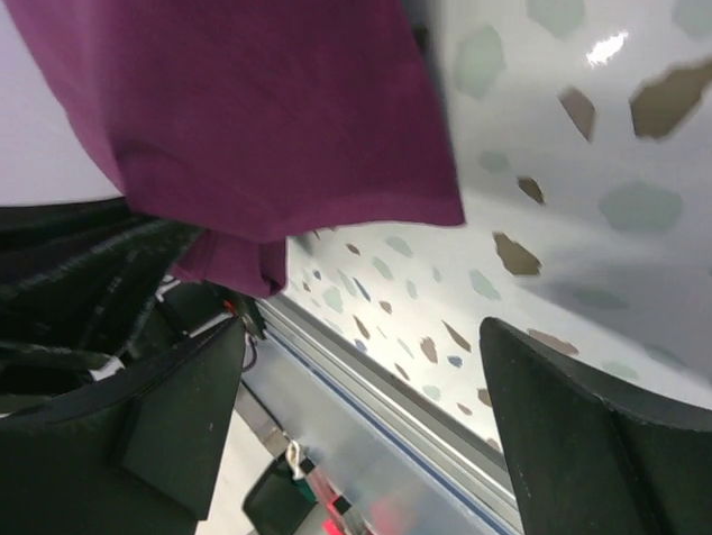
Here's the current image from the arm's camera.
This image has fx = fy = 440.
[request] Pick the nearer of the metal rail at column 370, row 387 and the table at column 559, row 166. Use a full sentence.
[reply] In the depth comparison of the metal rail at column 370, row 387 and the table at column 559, row 166, the closer one is the table.
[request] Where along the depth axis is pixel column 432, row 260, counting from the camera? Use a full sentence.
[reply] Along the camera's viewing axis, pixel column 432, row 260 is 19.1 centimetres out.
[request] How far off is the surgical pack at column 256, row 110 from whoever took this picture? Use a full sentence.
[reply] Measured from the camera, the surgical pack at column 256, row 110 is 15.8 centimetres away.
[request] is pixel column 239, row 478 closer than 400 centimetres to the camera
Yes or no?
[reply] yes
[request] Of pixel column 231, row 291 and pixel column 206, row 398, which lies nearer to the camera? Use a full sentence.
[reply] Out of pixel column 231, row 291 and pixel column 206, row 398, closest to the camera is pixel column 206, row 398.
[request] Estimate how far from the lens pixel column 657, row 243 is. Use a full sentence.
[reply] Looking through the camera, pixel column 657, row 243 is about 11.1 centimetres away.
